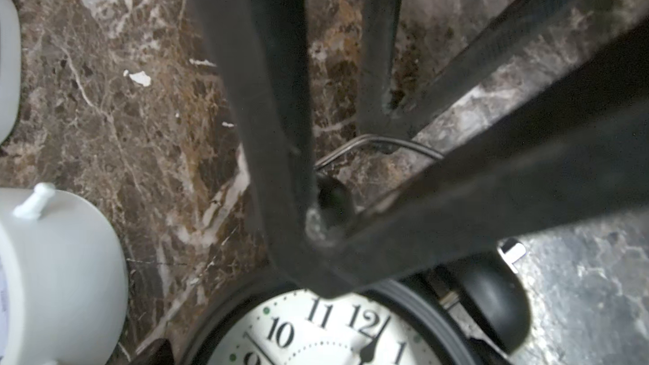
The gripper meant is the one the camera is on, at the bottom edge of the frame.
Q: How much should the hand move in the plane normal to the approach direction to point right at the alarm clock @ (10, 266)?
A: 0.10 m to the left, then 0.02 m up
